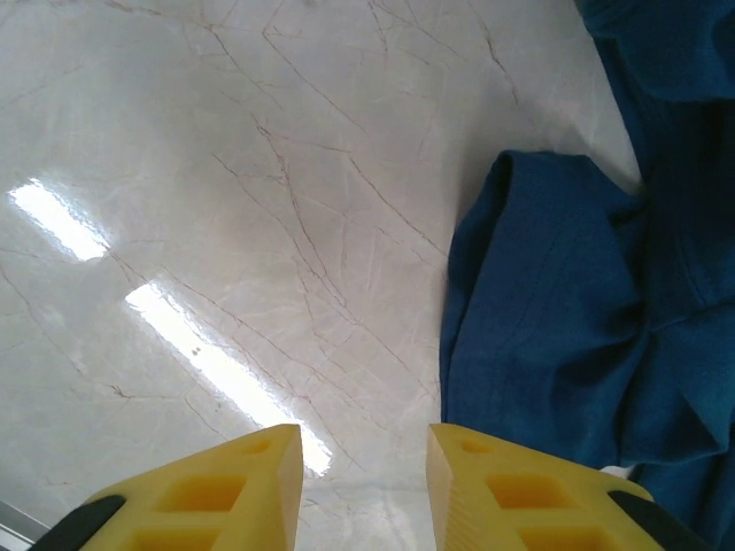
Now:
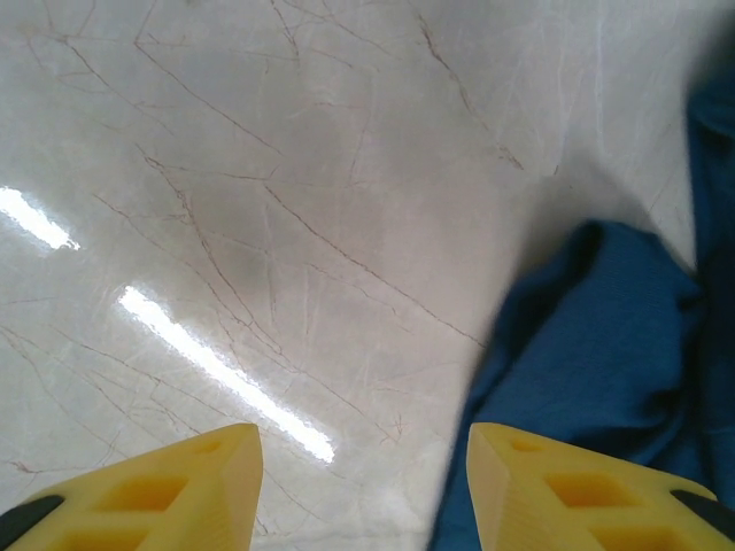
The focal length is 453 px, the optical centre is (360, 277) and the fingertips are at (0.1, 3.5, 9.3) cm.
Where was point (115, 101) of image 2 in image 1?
[241, 79]
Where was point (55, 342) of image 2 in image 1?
[162, 279]
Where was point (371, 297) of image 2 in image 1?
[425, 262]
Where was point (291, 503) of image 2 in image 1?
[337, 449]
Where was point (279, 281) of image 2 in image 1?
[351, 241]
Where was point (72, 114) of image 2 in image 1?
[206, 86]
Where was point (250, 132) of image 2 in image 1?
[342, 111]
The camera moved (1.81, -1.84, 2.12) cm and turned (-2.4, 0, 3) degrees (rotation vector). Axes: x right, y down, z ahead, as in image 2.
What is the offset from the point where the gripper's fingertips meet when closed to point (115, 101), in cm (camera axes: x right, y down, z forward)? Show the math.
Same point in image 1: (241, 79)
Lens distortion: small
Without the rotation = (241, 79) rotated by (2.4, 0, -3) degrees = (228, 63)
Disparity in x = 228 − 115 = 113 px
Pixels from centre = 228 − 360 = -132 px
Depth = (focal length × move right − pixels from centre × move ahead) ÷ disparity = (453 × 1.81 − (-132) × 2.12) ÷ 113 = (819.93 − (-279.84)) ÷ 113 = 1099.77 ÷ 113 = 9.7 cm
Right of the camera = (x − centre x) × depth ÷ focal length = (115 − 360) × 9.7 ÷ 453 = -5.2 cm
Down from the camera = (y − centre y) × depth ÷ focal length = (101 − 277) × 9.7 ÷ 453 = -3.8 cm
From the fingertips = (right, down, depth) − fingertips = (-5.2, -3.8, 9.7) − (0.1, 3.5, 9.3) = (-5.3, -7.3, 0.4) cm
Between the fingers? no
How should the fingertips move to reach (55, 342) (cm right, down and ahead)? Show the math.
Same point in image 1: (162, 279)
Lens distortion: small
Without the rotation = (162, 279) rotated by (2.4, 0, -3) degrees = (162, 270)
Disparity in x = 162 − 55 = 107 px
Pixels from centre = 162 − 360 = -198 px
Depth = (focal length × move right − pixels from centre × move ahead) ÷ disparity = (453 × 1.81 − (-198) × 2.12) ÷ 107 = (819.93 − (-419.76)) ÷ 107 = 1239.69 ÷ 107 = 11.6 cm
Right of the camera = (x − centre x) × depth ÷ focal length = (55 − 360) × 11.6 ÷ 453 = -7.8 cm
Down from the camera = (y − centre y) × depth ÷ focal length = (342 − 277) × 11.6 ÷ 453 = 1.7 cm
From the fingertips = (right, down, depth) − fingertips = (-7.8, 1.7, 11.6) − (0.1, 3.5, 9.3) = (-7.9, -1.8, 2.3) cm
Between the fingers? no
